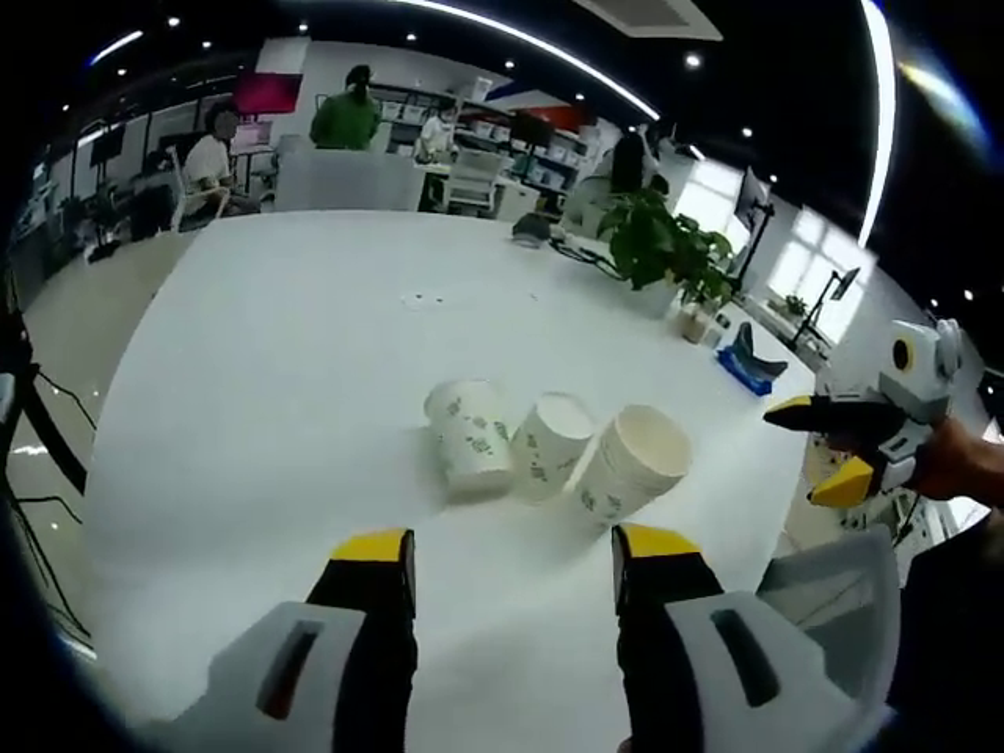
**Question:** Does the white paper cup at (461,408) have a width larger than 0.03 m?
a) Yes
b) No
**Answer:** a

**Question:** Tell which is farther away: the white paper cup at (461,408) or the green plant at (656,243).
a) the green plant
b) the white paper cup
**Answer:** a

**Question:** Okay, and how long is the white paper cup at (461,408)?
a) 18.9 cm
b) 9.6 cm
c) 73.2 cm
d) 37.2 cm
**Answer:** b

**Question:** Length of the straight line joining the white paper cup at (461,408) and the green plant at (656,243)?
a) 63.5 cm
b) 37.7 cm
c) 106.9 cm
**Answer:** a

